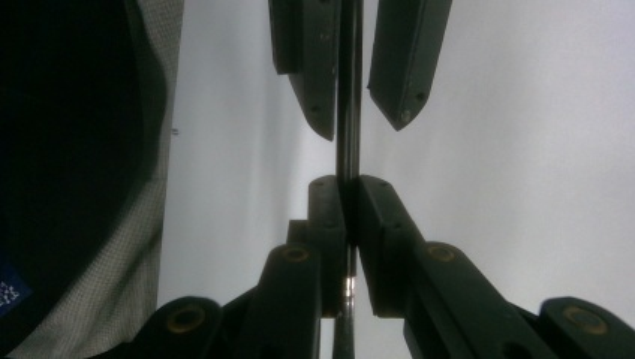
Of the thin black rod at 346,112 and the spot at pixel 421,151, the more distant from the viewpoint is the spot at pixel 421,151.
Between the spot at pixel 186,160 and the spot at pixel 304,27, the lens is nearest to the spot at pixel 304,27.
Weighing the spot at pixel 420,139 against the spot at pixel 417,51 for camera distance, the nearer is the spot at pixel 417,51.
The 3D distance between the spot at pixel 420,139 and the thin black rod at 346,112 comes to 4 inches.
Measured from the camera, the spot at pixel 400,69 is 3 inches away.
